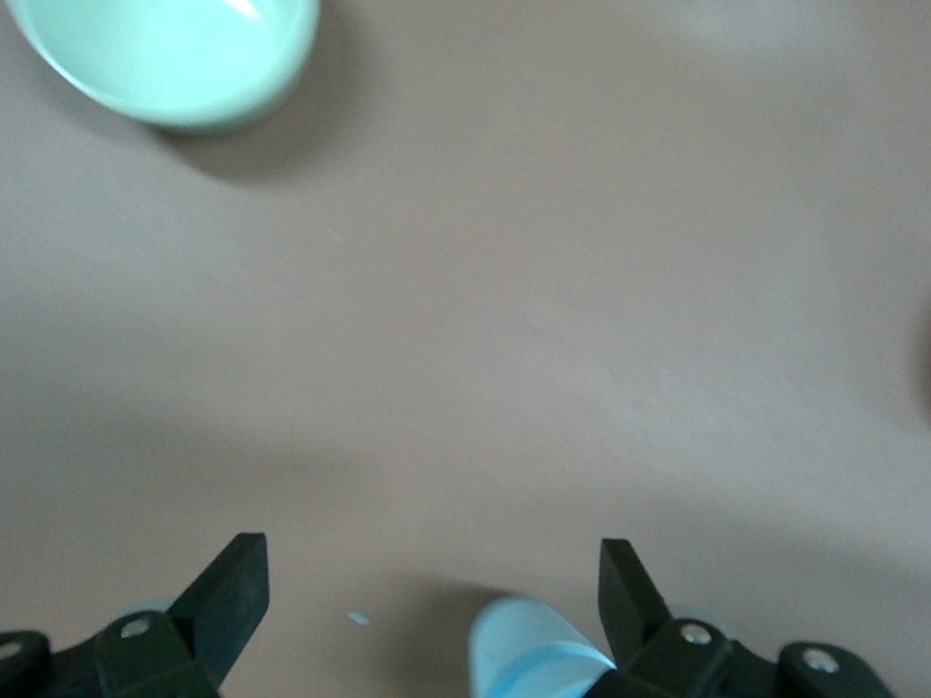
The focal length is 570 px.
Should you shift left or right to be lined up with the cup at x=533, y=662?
right

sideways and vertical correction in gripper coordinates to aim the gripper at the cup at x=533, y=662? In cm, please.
right 3.9, then down 8.6

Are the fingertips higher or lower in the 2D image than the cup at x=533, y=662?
higher

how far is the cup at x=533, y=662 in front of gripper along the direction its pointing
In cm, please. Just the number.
8.5

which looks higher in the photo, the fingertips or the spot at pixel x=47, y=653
the fingertips

